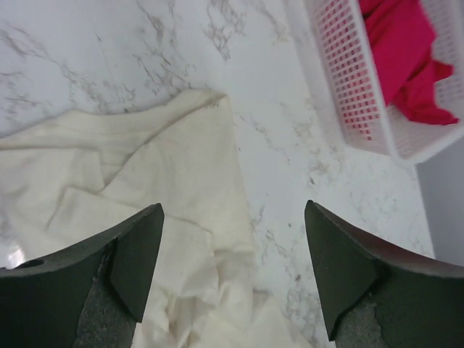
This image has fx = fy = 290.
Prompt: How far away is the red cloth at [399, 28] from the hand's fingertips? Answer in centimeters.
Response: approximately 43.0 cm

